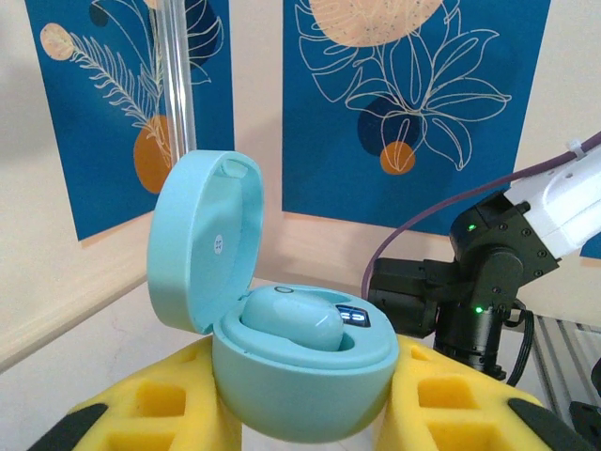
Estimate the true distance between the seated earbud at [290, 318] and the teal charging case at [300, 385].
1.4 cm
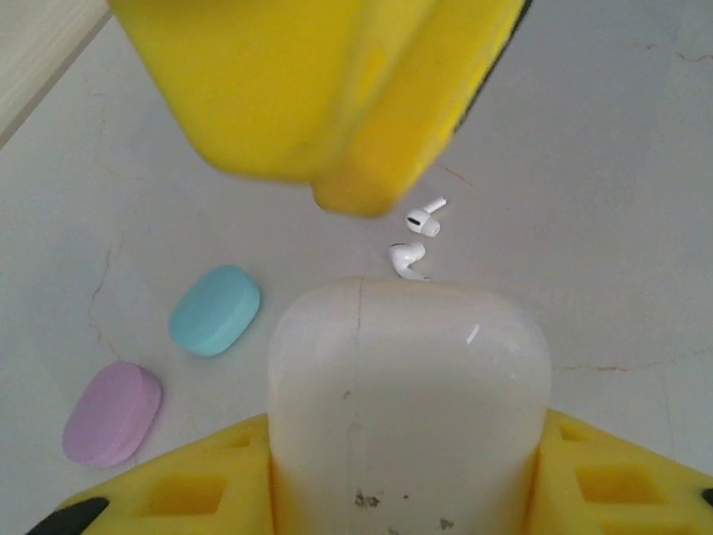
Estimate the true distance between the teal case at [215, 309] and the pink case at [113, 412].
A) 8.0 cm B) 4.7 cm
A
